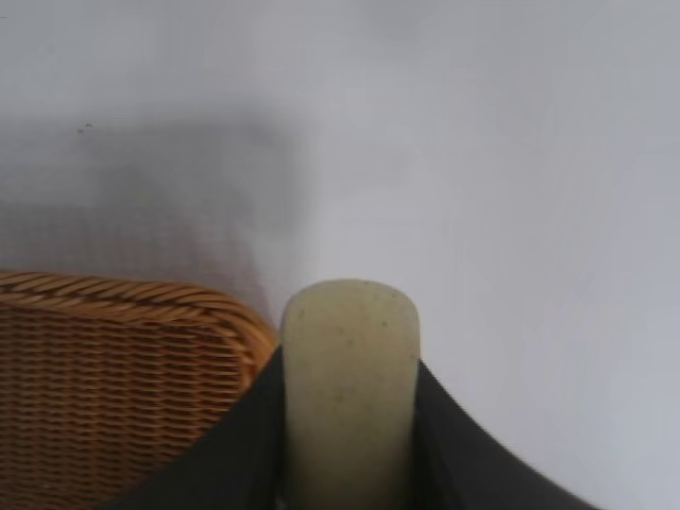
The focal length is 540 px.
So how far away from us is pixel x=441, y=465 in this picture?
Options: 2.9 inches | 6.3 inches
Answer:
2.9 inches
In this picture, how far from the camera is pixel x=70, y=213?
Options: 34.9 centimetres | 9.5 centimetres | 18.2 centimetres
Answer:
34.9 centimetres
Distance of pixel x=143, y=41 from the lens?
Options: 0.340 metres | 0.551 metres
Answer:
0.340 metres
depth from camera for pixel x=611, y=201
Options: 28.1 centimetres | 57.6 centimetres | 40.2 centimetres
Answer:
28.1 centimetres
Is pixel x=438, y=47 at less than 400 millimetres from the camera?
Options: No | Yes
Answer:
Yes
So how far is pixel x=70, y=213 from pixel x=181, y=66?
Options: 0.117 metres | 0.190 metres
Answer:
0.117 metres
